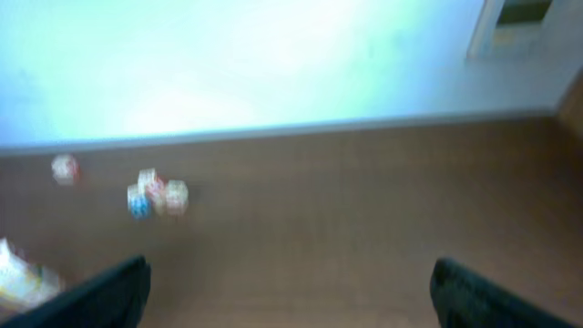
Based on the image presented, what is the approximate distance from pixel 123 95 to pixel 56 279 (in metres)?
0.368

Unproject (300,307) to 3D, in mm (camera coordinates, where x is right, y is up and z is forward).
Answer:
(15, -193, 395)

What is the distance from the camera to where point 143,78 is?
601mm

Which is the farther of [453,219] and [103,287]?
[453,219]

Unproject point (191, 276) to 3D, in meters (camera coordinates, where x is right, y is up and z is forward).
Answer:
(-0.145, -0.169, 0.439)

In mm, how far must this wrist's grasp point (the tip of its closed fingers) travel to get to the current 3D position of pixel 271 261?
369

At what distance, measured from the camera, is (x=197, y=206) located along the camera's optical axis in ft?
1.757

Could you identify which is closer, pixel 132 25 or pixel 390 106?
pixel 132 25

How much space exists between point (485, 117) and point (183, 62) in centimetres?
65.6

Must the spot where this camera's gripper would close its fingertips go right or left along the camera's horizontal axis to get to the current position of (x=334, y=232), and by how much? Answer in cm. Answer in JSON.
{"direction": "right", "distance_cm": 7.4}

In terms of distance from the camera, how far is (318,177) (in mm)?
562

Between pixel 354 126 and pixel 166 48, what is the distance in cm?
41.9

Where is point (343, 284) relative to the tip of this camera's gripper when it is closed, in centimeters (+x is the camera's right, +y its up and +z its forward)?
(7.7, -13.5, 31.6)

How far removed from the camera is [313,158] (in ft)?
1.966

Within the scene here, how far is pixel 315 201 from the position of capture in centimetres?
52.1

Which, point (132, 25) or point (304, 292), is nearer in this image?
point (304, 292)

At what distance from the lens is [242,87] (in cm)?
61.7

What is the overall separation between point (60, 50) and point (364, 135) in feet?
2.059

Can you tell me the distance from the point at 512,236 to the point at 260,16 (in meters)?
0.543

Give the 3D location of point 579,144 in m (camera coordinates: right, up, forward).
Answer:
(0.563, 0.036, 0.567)

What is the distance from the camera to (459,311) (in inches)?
3.14

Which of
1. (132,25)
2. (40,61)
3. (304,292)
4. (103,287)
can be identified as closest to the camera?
(103,287)

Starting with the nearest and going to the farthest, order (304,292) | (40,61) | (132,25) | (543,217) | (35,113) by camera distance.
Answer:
(304,292)
(543,217)
(132,25)
(40,61)
(35,113)

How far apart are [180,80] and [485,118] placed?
0.663m

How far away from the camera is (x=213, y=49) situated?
1.844 ft

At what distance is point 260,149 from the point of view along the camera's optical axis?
2.080ft

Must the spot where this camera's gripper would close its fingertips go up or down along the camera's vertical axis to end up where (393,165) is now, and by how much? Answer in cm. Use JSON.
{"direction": "up", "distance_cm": 3.1}
